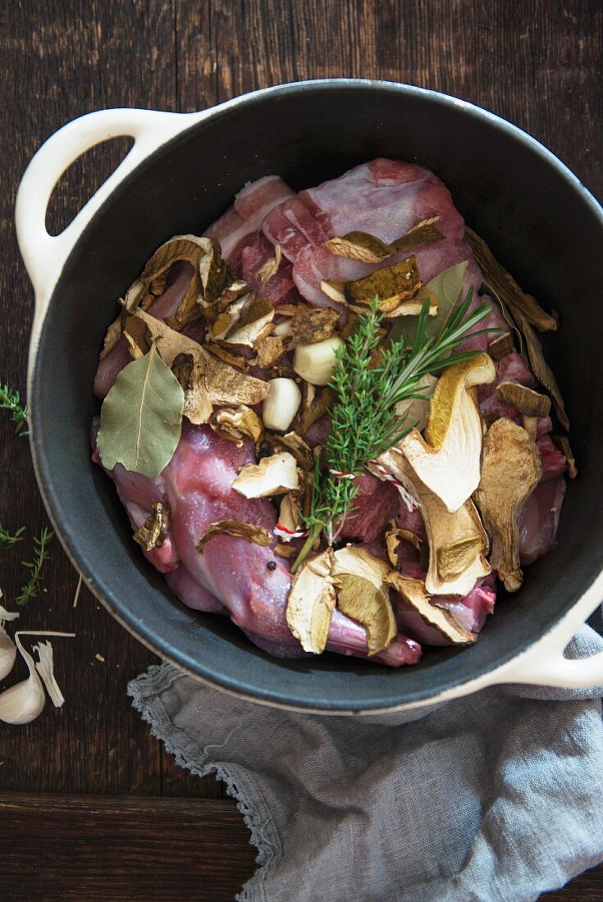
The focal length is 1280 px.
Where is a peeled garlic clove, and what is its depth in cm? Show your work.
Position in the image: (280, 404)
Endpoints: (275, 429), (287, 379)
Apparent span = √((287 − 275)² + (429 − 379)²) = 51 px
True span ≈ 2.3 cm
Depth = focal length × true span / apparent span = 1280 × 2.3 / 51 = 57.7 cm
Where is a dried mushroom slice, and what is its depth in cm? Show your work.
Position in the image: (506, 494)
Endpoints: (504, 587), (510, 420)
Apparent span = √((510 − 504)² + (587 − 420)²) = 167 px
True span ≈ 7.8 cm
Depth = focal length × true span / apparent span = 1280 × 7.8 / 167 = 59.8 cm
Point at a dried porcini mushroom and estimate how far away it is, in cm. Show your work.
Position in the image: (521, 316)
Endpoints: (468, 228), (568, 429)
Apparent span = √((568 − 468)² + (429 − 228)²) = 225 px
True span ≈ 10.7 cm
Depth = focal length × true span / apparent span = 1280 × 10.7 / 225 = 60.9 cm
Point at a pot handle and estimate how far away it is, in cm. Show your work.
Position in the image: (53, 167)
Endpoints: (34, 333), (134, 109)
Apparent span = √((134 − 34)² + (333 − 109)²) = 245 px
True span ≈ 10.5 cm
Depth = focal length × true span / apparent span = 1280 × 10.5 / 245 = 54.9 cm
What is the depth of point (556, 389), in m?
0.61
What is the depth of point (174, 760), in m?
0.66
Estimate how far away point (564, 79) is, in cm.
65.7
